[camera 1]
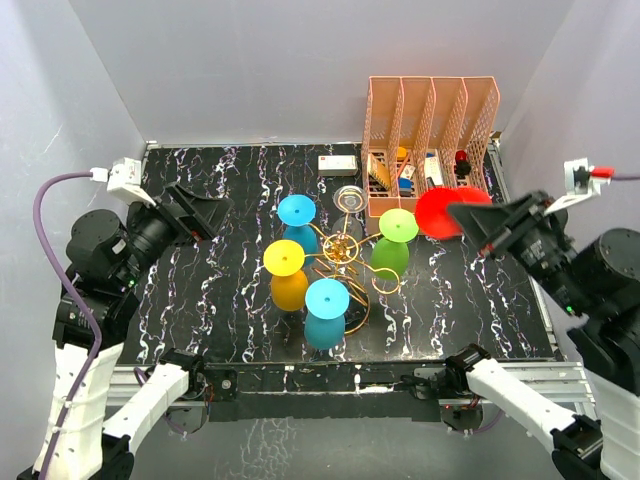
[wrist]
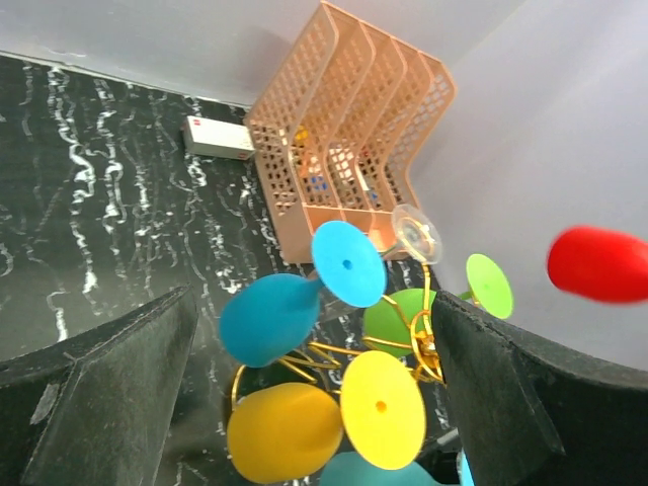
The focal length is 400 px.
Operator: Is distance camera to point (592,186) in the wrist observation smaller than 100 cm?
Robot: yes
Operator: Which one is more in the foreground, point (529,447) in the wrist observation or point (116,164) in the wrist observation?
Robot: point (529,447) in the wrist observation
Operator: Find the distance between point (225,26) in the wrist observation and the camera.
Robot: about 66.5 cm
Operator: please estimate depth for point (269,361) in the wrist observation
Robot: about 39.0 cm
